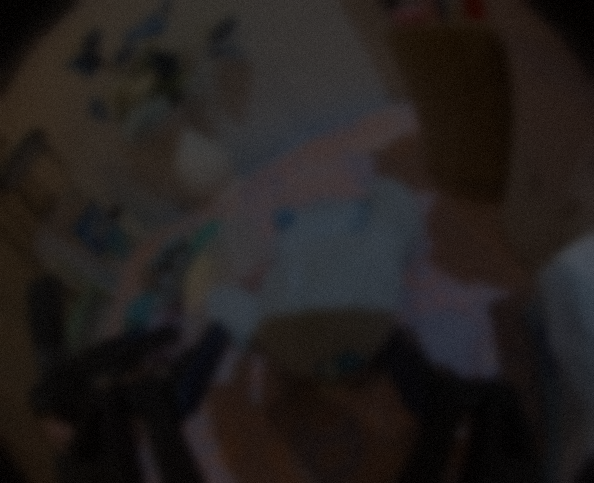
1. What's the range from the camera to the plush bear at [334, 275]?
85 millimeters
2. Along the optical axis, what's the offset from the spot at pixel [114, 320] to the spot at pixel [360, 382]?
-221 millimeters
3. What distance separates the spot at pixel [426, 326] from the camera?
100 millimeters
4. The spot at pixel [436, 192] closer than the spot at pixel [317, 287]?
no
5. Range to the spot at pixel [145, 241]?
425 millimeters
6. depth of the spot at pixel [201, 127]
326 millimeters
